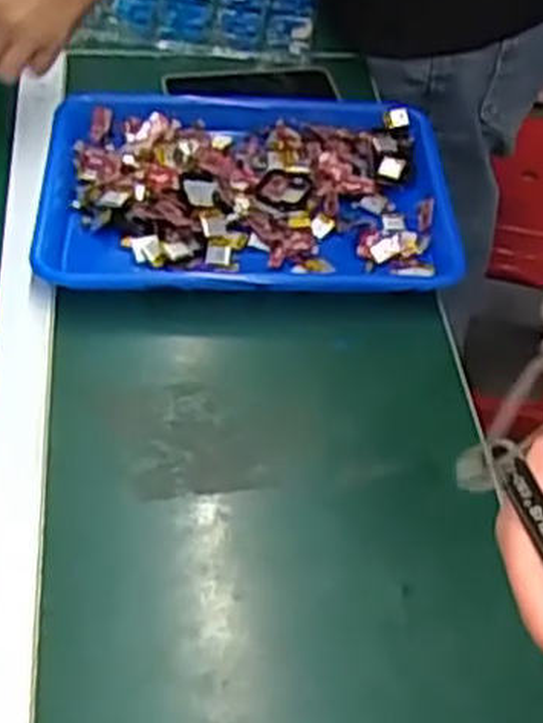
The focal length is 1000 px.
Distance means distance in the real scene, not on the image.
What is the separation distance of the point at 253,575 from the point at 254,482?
0.244ft

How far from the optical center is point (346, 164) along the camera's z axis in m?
0.867

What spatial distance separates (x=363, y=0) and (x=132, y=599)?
2.438 ft

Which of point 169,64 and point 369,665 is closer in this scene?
point 369,665

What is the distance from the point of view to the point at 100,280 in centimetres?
76.4

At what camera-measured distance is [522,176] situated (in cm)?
138.7

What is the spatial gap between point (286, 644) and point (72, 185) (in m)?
0.458

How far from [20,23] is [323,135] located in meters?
0.261

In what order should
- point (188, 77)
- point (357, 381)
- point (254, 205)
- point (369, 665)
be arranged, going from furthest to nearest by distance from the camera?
point (188, 77) > point (254, 205) > point (357, 381) > point (369, 665)

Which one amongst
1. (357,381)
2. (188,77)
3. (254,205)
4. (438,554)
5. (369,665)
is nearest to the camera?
(369,665)

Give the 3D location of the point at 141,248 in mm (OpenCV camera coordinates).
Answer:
(-101, -87, 800)

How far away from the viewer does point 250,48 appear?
1.036 metres

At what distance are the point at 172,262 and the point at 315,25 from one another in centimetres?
38.7

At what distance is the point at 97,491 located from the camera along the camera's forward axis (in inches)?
25.69

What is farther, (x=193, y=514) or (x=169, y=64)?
(x=169, y=64)

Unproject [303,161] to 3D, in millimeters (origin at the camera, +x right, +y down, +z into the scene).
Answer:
(28, -169, 866)

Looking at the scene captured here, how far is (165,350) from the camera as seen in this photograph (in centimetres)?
74.1

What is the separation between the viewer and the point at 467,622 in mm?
580

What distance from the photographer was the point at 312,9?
1.077 meters

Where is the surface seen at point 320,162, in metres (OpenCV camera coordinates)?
(0.042, -0.168, 0.866)

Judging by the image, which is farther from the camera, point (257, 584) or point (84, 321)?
point (84, 321)

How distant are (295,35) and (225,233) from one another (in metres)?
0.337

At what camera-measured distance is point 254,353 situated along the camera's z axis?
0.743m
